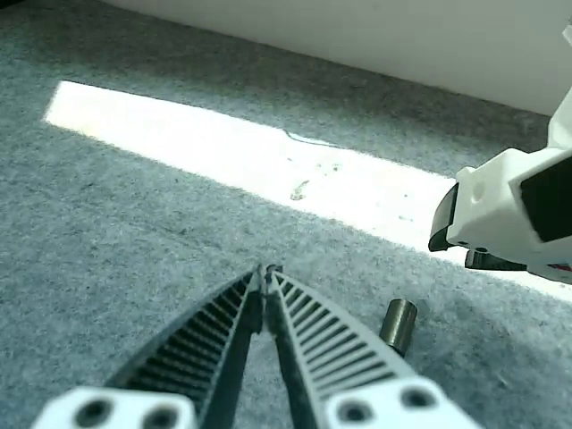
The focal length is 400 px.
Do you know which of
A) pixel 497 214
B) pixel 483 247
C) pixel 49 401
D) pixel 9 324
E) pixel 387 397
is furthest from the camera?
pixel 9 324

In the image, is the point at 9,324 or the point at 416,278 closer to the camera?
the point at 9,324

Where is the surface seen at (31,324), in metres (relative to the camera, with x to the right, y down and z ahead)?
(-0.151, 0.066, 0.240)

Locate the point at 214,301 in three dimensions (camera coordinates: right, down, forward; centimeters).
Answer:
(-2.0, 2.5, 11.6)

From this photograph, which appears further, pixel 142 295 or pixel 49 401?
pixel 142 295

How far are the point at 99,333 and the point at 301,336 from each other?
0.186m

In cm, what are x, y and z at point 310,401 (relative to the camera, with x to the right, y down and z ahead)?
(0.5, 3.6, 7.9)

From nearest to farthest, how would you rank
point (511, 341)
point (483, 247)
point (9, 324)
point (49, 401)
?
1. point (483, 247)
2. point (49, 401)
3. point (9, 324)
4. point (511, 341)

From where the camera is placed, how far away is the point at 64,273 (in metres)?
0.263

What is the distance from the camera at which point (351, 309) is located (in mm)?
266

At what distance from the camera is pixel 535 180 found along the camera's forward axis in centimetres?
15.6

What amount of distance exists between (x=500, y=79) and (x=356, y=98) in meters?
0.157

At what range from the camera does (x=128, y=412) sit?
0.229 feet

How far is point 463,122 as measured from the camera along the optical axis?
41.7cm

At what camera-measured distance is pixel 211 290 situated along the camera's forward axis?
0.870ft

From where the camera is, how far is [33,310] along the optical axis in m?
0.246

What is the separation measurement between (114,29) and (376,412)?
1.706 feet

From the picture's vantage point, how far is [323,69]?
18.03 inches

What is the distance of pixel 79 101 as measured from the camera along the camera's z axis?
1.246ft

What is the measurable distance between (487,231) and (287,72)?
0.325 metres

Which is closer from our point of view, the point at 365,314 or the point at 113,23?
the point at 365,314

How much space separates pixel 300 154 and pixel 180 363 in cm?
28.8

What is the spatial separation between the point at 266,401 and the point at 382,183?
20.3cm
